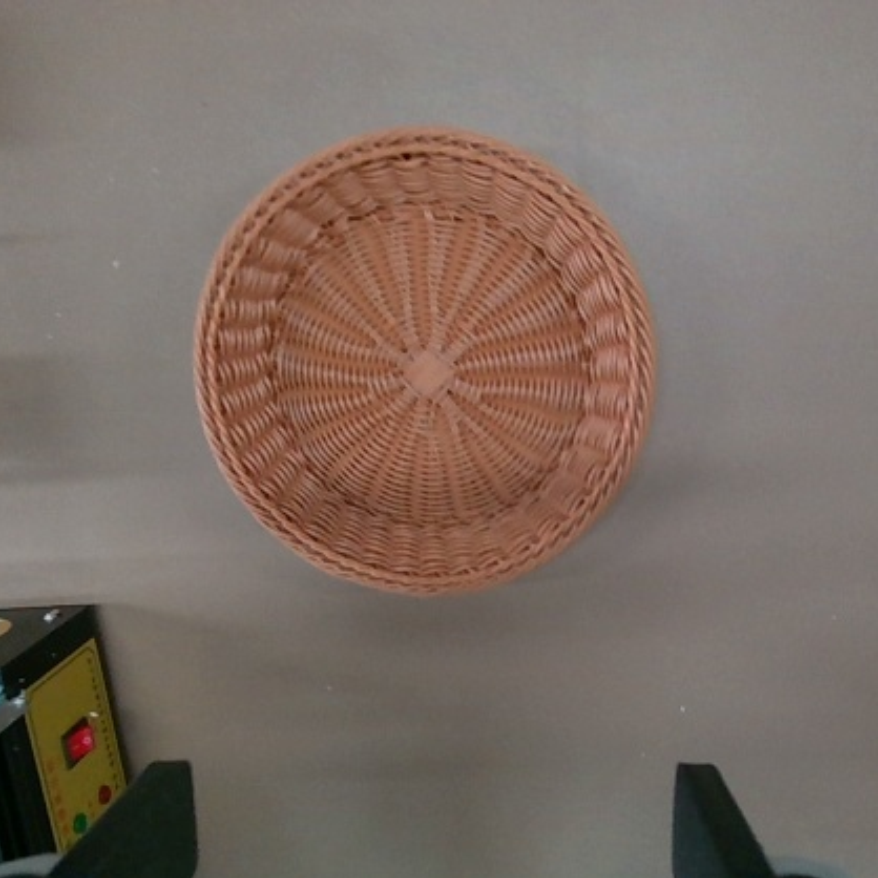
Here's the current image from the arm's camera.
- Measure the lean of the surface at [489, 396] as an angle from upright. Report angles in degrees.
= 89
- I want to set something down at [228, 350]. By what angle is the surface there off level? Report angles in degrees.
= 58
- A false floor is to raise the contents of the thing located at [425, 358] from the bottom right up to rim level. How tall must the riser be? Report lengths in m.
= 0.045
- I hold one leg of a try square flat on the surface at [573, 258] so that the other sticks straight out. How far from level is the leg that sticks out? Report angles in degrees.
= 40
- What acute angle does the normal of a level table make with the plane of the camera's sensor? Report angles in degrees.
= 79
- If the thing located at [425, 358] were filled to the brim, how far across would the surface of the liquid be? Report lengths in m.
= 0.276
